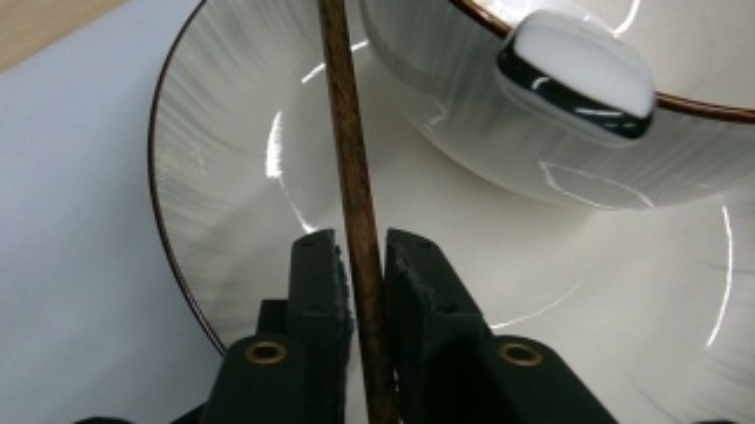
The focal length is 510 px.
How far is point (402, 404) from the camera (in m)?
0.08
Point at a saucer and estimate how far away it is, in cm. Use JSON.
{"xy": [219, 137], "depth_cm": 13.7}
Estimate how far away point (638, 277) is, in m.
0.14
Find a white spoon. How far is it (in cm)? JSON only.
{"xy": [575, 66], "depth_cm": 5.4}
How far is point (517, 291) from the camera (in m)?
0.14
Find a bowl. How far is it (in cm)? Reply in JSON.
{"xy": [570, 125], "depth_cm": 5.3}
